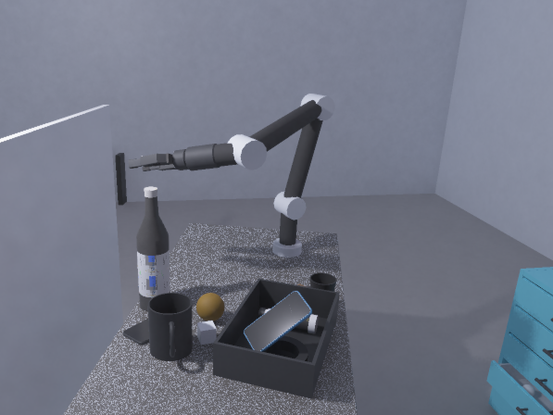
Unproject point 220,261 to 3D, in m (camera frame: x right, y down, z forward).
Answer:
(-0.166, 0.163, 1.508)

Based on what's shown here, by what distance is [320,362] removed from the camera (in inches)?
40.27

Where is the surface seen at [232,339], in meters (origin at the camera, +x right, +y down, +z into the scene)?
(-0.094, 0.284, 1.082)

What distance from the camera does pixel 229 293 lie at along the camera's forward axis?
1.326 m

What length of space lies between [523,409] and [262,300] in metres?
1.026

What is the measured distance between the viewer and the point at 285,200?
1.518 metres

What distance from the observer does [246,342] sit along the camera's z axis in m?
1.112

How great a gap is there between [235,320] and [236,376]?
133mm

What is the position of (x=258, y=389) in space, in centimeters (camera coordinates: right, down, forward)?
(-3.4, 35.1, 96.9)

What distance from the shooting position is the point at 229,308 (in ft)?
4.100

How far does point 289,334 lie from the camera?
3.777ft

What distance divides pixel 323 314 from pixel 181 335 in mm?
368

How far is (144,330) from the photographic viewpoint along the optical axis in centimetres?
112.2

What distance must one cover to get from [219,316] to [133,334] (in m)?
0.196

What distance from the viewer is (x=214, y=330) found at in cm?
109.7

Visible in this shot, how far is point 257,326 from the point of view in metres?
1.065
